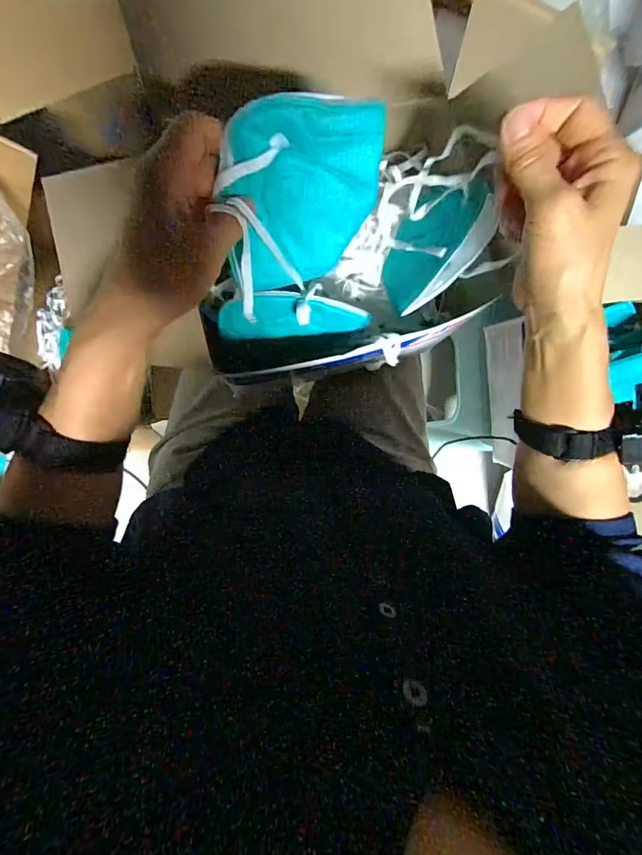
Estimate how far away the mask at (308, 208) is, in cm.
26.5
